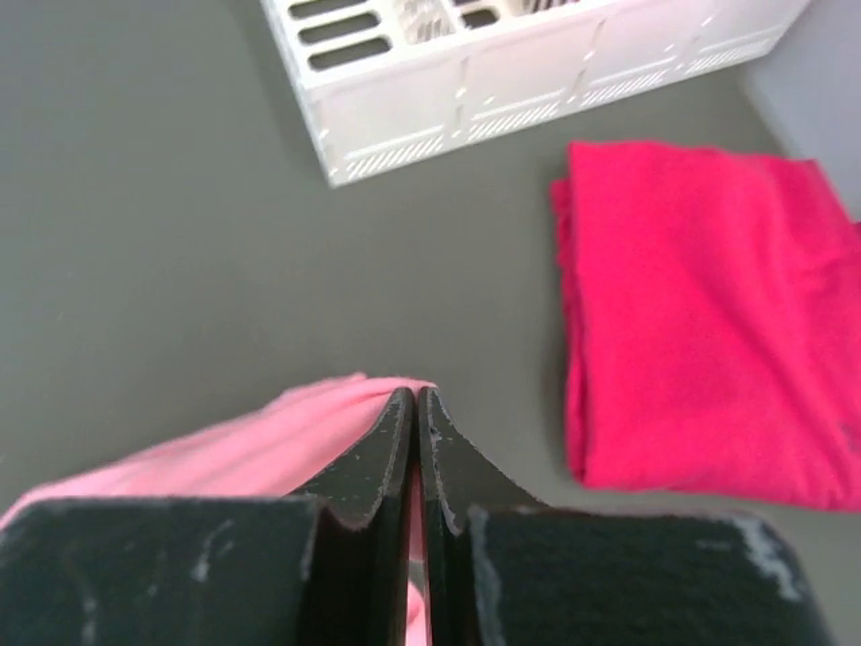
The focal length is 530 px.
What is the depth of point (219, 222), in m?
0.32
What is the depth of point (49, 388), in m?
0.29
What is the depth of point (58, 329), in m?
0.30
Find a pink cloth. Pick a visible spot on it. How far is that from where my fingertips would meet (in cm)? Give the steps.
Where the fingertips would meet: at (417, 399), depth ≈ 14.9 cm
Pink cloth: at (709, 263), depth ≈ 28.7 cm
Forward = object depth − fingertip depth = 28.7 − 14.9 = 13.8 cm
Right of the fingertips ≈ 15.7 cm
Down from the fingertips ≈ -5.5 cm
Distance = √(forward² + right² + down²) = √(13.8² + 15.7² + (-5.5)²) = 21.6 cm
